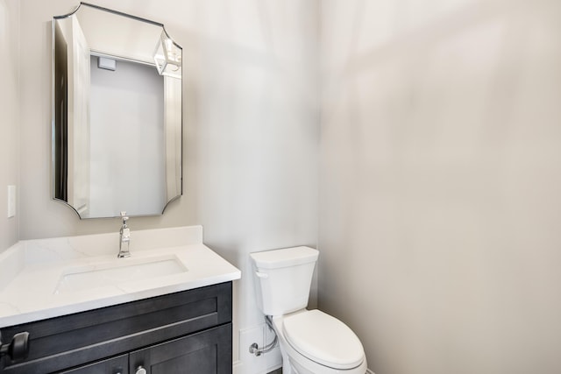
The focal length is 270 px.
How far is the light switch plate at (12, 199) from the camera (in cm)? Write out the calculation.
Endpoints: (11, 185), (11, 217)
Real size ~ 13.3 cm
Size in the image = 217 - 185 = 32 px
Distance = focal length * real size / size in the image = 270 * 13.3 / 32 = 112.2 cm
